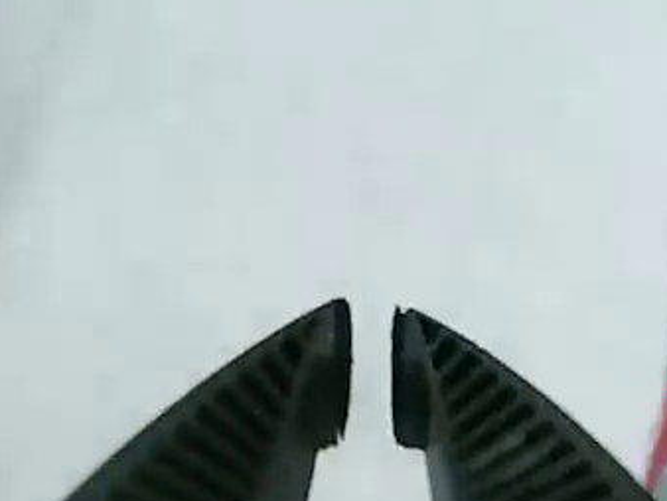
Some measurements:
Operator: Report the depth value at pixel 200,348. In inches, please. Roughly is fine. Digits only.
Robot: 9
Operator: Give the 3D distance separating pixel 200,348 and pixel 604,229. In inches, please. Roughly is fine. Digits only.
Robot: 9
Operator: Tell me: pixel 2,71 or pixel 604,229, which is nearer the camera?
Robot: pixel 2,71
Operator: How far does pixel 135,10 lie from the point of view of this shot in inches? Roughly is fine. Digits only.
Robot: 8
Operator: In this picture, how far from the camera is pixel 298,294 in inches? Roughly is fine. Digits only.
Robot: 10
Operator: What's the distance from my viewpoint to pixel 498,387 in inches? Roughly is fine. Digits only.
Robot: 5
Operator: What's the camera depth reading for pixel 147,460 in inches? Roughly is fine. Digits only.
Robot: 4
